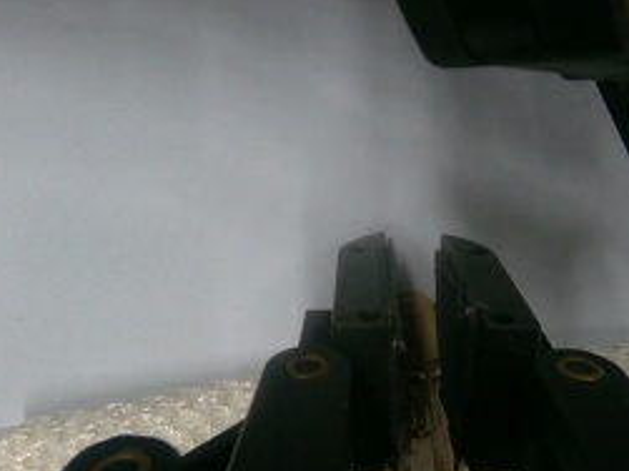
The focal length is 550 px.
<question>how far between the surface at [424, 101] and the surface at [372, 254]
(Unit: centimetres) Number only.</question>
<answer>4.7</answer>
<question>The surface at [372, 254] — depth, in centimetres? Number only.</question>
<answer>8.6</answer>
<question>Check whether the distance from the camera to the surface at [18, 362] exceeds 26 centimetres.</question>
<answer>No</answer>
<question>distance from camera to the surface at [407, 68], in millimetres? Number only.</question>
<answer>118</answer>
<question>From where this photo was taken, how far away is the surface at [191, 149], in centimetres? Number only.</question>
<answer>11.7</answer>
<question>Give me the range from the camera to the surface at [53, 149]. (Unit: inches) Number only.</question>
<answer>4.6</answer>
